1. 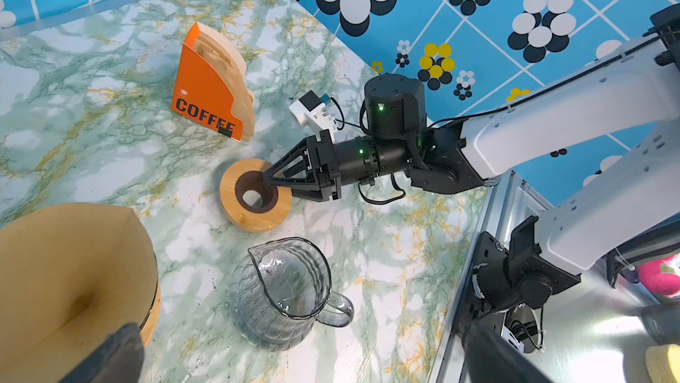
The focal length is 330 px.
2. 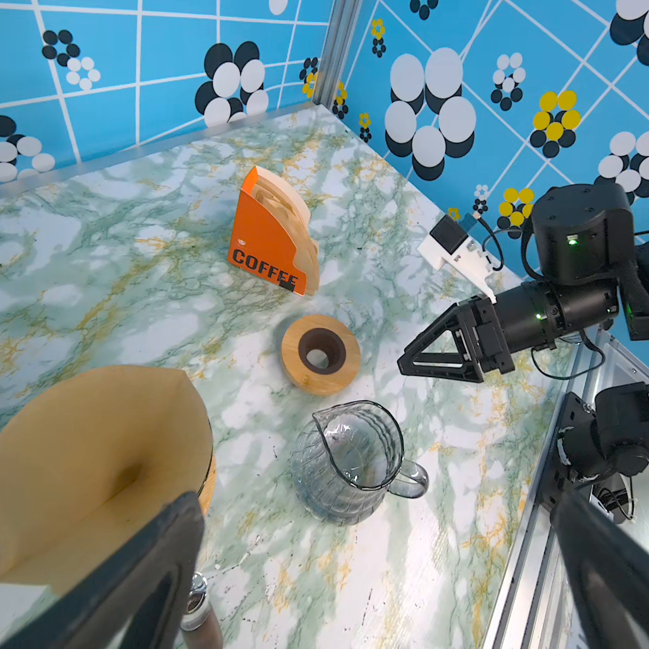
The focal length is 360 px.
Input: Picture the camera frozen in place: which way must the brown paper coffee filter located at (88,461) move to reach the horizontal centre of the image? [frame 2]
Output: right
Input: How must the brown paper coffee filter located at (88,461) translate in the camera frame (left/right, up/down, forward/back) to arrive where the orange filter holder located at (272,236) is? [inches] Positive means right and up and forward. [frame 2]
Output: 1.5, 6.3, 9.3
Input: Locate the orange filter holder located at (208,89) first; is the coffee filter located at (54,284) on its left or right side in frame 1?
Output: left
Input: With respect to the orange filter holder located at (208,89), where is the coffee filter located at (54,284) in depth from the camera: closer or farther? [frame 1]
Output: closer
